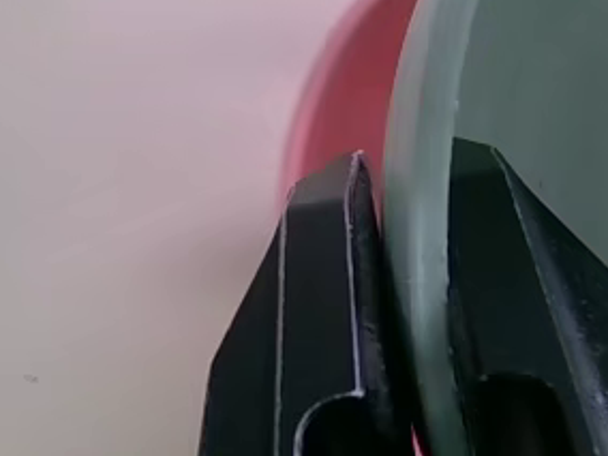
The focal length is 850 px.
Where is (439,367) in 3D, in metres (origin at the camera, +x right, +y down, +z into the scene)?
(0.011, 0.011, 0.069)

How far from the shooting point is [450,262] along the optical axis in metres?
0.07

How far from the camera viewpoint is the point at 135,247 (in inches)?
8.15

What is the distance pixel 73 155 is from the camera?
0.20 metres

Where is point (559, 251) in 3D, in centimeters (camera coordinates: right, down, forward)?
(2.1, 0.2, 6.9)

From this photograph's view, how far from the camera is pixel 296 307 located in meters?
0.07

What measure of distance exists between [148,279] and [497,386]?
0.501 feet

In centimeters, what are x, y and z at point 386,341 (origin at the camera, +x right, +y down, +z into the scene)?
(0.7, 0.9, 6.9)

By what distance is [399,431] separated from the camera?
0.217 feet

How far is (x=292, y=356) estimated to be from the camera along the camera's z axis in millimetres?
66

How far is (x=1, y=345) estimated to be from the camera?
19.8 cm

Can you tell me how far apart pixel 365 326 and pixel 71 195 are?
14.9 centimetres

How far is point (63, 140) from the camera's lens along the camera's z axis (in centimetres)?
20.3

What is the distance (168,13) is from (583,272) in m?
0.17

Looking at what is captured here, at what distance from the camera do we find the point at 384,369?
6.7 centimetres
